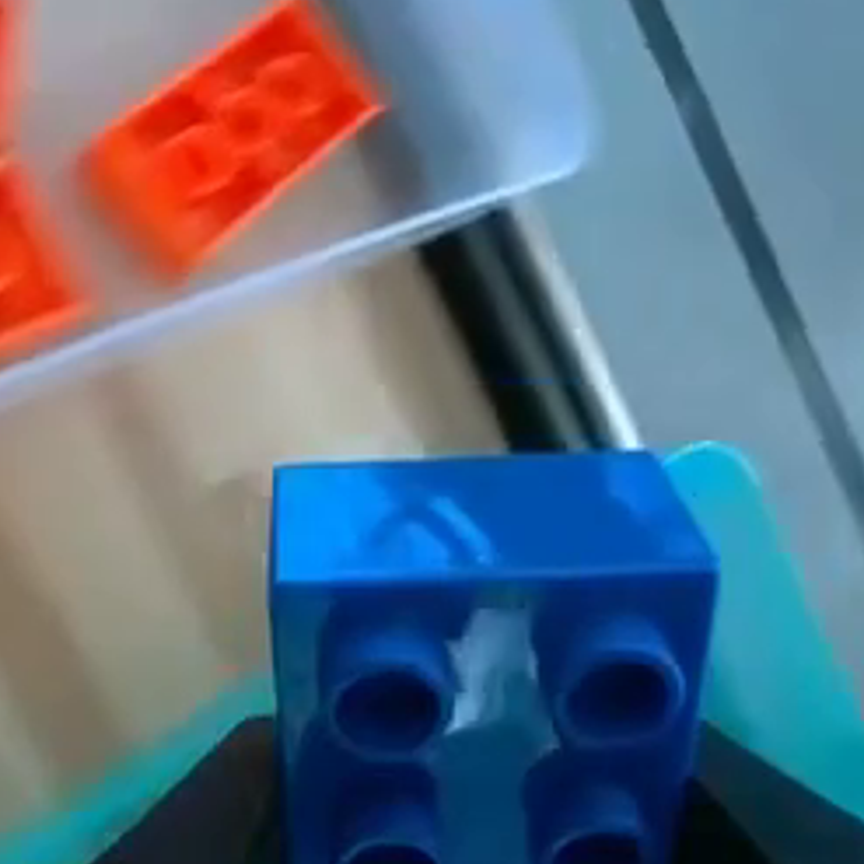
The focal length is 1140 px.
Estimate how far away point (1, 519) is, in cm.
22.8
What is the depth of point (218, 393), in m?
0.256
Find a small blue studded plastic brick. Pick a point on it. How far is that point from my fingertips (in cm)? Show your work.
Where the fingertips would meet: pixel (461, 762), depth ≈ 10.9 cm
Small blue studded plastic brick: pixel (494, 582), depth ≈ 7.6 cm
Ahead = object depth - fingertip depth = 7.6 - 10.9 = -3.3 cm
Right of the fingertips ≈ -0.1 cm
Down from the fingertips ≈ -1.8 cm
Distance = √(ahead² + right² + down²) = √((-3.3)² + (-0.1)² + (-1.8)²) = 3.8 cm
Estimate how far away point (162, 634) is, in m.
0.241
